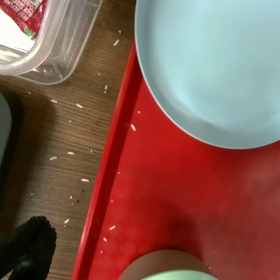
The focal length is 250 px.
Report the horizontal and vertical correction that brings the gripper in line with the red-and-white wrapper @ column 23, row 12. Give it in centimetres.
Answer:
left 10.5 centimetres, up 7.6 centimetres
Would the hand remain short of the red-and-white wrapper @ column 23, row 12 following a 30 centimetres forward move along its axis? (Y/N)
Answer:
N
